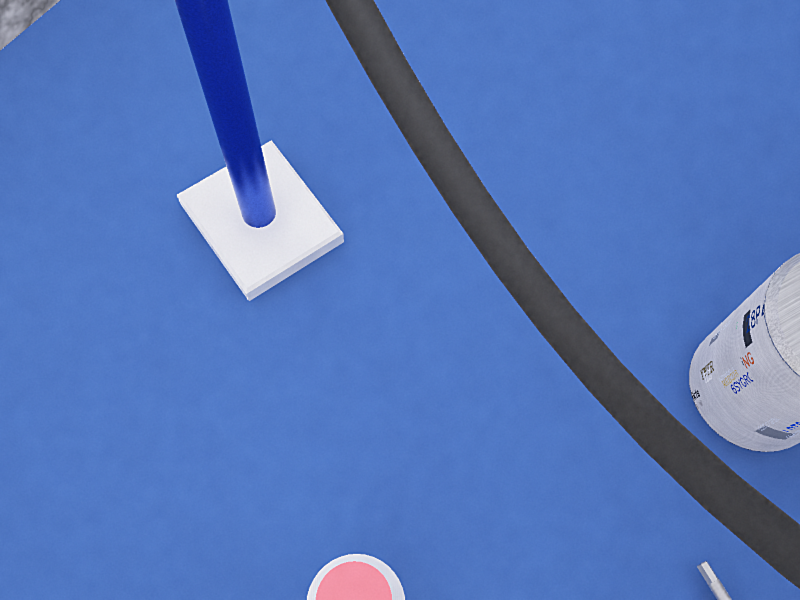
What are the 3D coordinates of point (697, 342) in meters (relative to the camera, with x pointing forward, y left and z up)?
(0.492, -0.171, -0.024)

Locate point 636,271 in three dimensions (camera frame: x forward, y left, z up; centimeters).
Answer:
(50.8, -14.0, 1.7)

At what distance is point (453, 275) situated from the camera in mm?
504

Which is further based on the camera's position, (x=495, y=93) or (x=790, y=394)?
(x=495, y=93)

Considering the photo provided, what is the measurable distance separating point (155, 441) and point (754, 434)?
31.6cm

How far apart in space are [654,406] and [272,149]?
1.197ft

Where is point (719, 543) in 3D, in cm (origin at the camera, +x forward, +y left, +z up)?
(44.9, -16.7, -12.8)

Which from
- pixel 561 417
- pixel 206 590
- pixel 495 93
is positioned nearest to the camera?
pixel 206 590

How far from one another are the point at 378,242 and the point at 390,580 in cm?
21.5

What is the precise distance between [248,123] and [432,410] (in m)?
0.183

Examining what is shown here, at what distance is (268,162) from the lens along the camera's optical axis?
1.684 feet

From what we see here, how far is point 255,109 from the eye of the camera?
545 mm

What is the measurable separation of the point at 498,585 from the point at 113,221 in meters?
0.303

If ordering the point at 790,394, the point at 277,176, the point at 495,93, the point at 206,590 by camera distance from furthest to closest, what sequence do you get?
the point at 495,93 > the point at 277,176 > the point at 206,590 > the point at 790,394

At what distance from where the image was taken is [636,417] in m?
0.198

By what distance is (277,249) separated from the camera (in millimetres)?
492

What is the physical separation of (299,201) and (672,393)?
0.240 m

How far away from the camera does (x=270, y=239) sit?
49.4cm

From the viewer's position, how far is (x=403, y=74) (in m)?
0.212

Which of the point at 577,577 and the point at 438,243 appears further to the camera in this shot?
the point at 438,243

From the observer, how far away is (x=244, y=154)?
1.393 ft

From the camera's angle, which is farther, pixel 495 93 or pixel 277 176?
pixel 495 93

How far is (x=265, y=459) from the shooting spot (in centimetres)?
46.0
